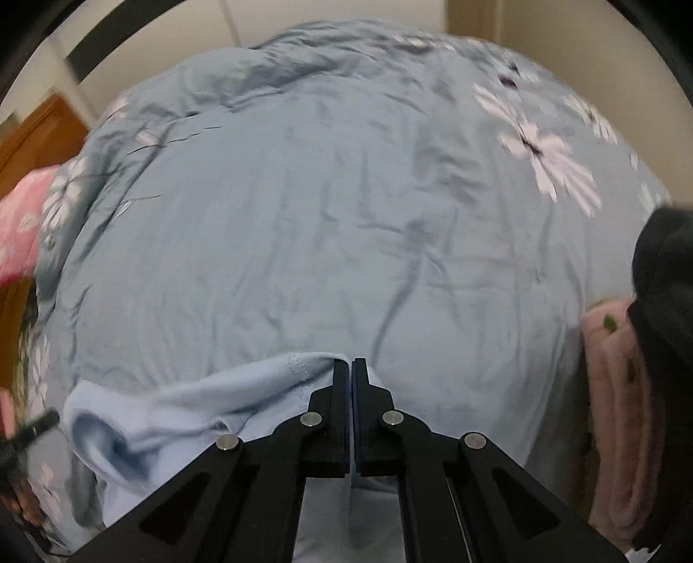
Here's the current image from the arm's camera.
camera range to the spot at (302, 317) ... 0.205 metres
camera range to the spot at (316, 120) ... 0.337 metres
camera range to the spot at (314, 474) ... 0.061 metres
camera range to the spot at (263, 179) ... 0.299 metres
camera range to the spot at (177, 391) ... 0.140 metres
